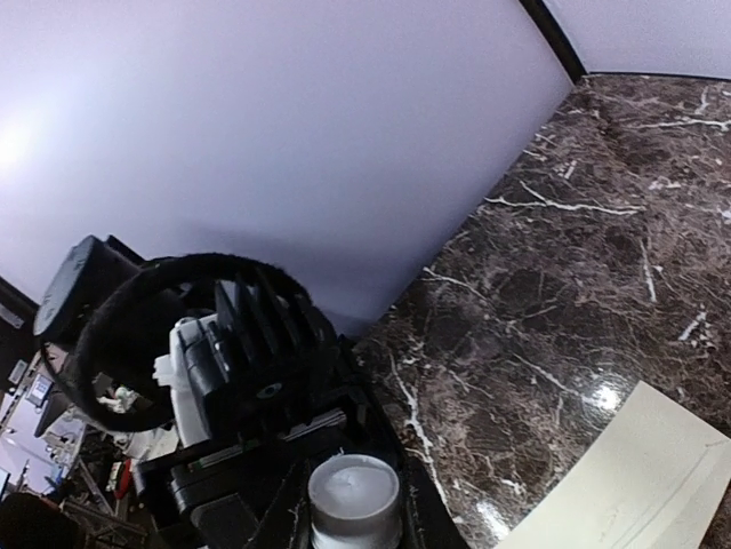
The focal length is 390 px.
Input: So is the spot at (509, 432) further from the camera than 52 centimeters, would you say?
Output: no
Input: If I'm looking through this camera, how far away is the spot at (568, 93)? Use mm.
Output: I'd say 681 millimeters.
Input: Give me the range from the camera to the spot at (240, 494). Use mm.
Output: Maybe 119 millimeters.
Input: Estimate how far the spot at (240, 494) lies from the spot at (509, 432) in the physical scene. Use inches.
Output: Looks like 13.4 inches.
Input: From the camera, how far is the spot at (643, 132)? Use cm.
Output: Estimated at 43.7 centimeters.
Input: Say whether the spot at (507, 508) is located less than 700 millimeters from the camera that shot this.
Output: yes
